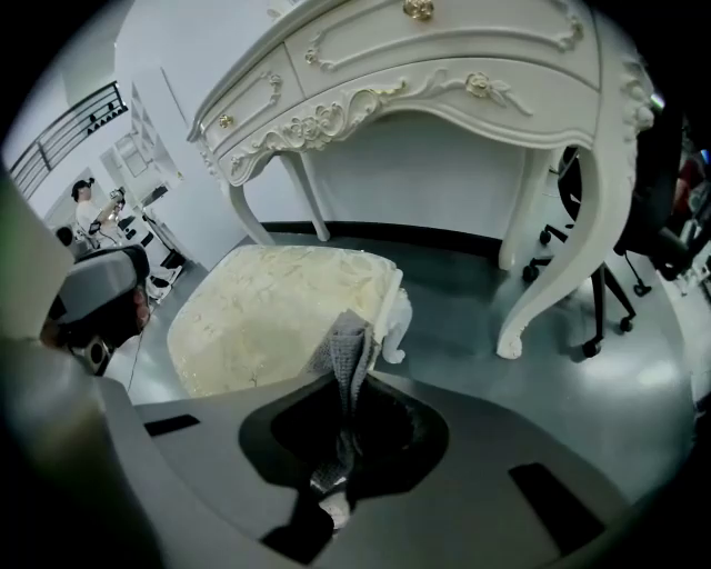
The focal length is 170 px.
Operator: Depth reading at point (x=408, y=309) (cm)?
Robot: 25.2 cm
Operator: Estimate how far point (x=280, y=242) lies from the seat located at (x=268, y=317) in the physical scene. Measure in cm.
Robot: 115.9 cm
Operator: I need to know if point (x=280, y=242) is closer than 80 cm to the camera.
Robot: No
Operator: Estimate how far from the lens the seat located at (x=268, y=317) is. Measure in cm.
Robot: 15.2 cm
